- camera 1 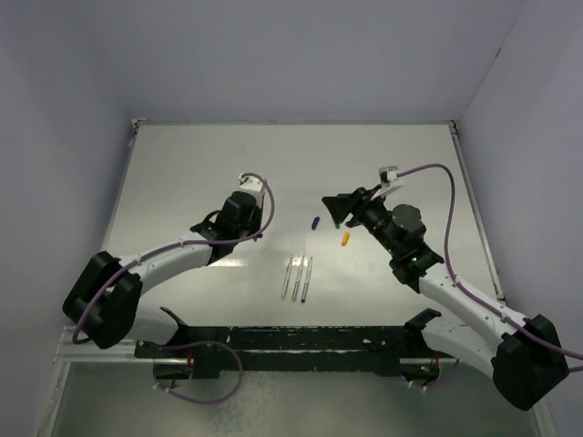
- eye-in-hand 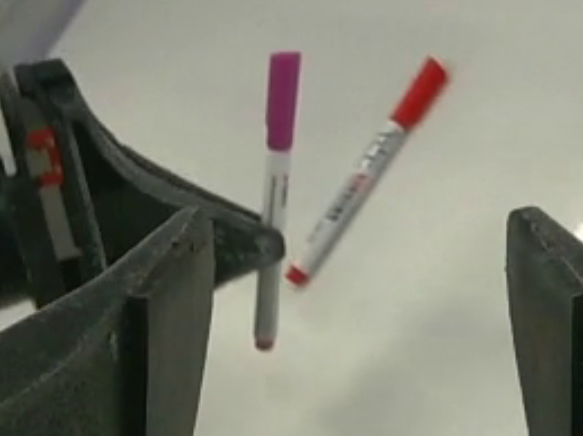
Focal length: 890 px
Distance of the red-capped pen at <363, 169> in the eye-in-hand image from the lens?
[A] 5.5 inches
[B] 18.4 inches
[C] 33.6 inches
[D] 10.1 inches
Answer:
[B]
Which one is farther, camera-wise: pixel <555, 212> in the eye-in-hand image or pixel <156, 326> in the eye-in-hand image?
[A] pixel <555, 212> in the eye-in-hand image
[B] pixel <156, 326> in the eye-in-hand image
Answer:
[A]
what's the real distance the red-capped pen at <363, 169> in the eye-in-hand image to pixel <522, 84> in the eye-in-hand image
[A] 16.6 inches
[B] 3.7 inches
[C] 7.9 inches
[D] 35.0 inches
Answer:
[B]
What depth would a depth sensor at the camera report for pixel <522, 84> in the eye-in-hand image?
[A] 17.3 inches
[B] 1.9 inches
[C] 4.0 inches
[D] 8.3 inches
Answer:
[A]
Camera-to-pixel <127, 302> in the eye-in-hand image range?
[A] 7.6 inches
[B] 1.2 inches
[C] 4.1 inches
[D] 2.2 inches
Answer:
[C]
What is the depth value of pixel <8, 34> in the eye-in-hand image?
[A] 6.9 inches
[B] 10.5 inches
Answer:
[B]
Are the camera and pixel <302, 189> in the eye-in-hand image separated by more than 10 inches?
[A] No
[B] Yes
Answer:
[B]
